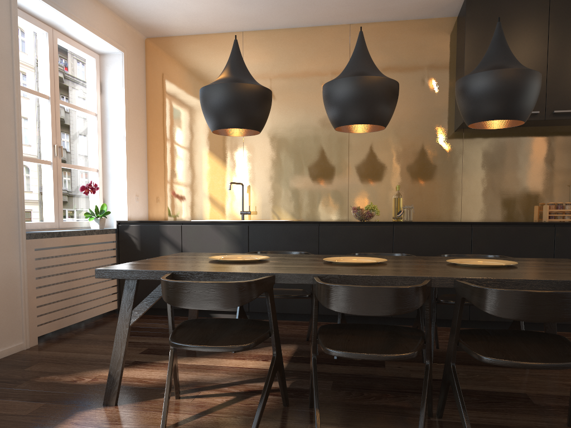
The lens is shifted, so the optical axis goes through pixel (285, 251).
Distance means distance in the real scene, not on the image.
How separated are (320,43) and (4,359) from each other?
386 cm

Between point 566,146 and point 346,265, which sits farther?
point 566,146

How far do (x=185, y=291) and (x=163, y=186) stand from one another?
3.45m

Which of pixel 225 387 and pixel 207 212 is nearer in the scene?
pixel 225 387

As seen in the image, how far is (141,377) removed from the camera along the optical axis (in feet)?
9.38

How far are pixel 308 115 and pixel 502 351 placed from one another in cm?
348

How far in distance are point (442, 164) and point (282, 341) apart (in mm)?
2366

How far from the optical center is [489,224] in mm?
4025

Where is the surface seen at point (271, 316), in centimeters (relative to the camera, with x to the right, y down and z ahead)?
(-6, 30, 223)

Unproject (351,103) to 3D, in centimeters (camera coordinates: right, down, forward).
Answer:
(33, -75, 251)

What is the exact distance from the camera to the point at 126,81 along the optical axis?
4769 mm

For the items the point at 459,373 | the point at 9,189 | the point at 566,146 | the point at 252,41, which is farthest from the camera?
the point at 252,41

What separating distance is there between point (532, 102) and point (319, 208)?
2.70 m

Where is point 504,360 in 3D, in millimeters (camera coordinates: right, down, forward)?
(834, 419, 1879)

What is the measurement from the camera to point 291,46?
192 inches

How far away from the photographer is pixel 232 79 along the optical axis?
8.66 ft

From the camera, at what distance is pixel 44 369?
3.01m

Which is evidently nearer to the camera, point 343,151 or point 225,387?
point 225,387

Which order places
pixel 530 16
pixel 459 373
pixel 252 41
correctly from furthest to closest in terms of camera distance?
pixel 252 41 → pixel 530 16 → pixel 459 373

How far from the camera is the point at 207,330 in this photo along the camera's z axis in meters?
2.31

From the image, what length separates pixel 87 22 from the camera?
4.14m

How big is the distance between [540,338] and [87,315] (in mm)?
3469

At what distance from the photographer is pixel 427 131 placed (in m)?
4.71
